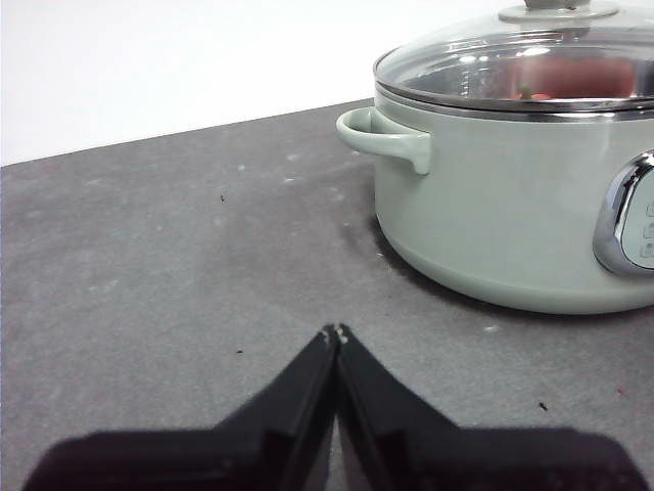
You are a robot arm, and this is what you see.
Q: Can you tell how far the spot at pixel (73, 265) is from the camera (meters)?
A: 0.43 meters
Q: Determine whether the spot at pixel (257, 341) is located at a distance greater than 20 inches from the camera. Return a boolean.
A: false
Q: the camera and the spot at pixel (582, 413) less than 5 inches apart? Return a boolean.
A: false
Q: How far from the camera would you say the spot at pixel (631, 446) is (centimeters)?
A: 23 centimeters
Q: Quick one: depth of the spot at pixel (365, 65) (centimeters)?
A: 79 centimeters
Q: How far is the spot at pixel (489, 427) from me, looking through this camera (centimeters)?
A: 24 centimeters
